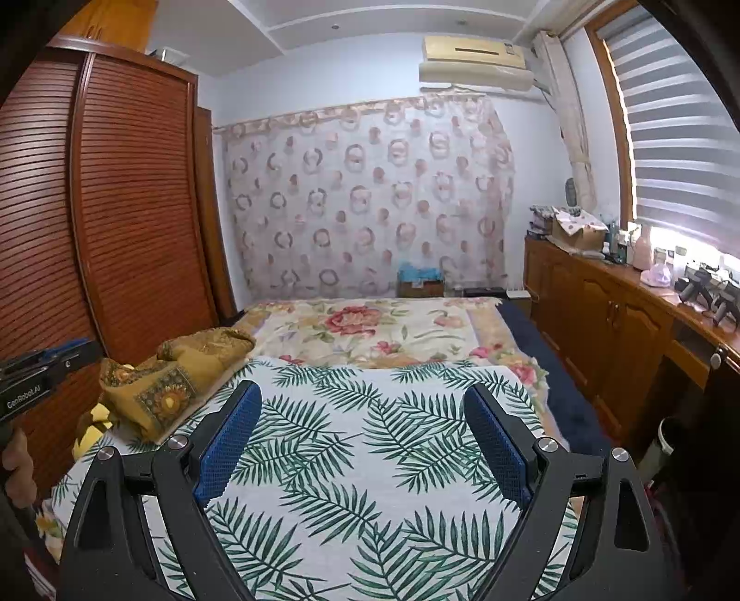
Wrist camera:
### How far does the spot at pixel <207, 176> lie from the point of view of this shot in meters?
1.80 metres

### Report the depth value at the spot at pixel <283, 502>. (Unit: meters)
0.25 metres

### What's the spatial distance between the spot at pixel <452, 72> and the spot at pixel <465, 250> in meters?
1.38 metres

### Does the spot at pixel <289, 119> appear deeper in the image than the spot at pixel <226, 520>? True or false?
true

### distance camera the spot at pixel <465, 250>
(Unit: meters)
2.02 metres

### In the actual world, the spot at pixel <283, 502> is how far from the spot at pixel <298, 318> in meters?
1.18 metres

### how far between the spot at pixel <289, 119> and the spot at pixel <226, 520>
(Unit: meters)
2.35 metres

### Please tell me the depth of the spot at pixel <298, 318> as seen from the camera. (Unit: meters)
1.40 metres

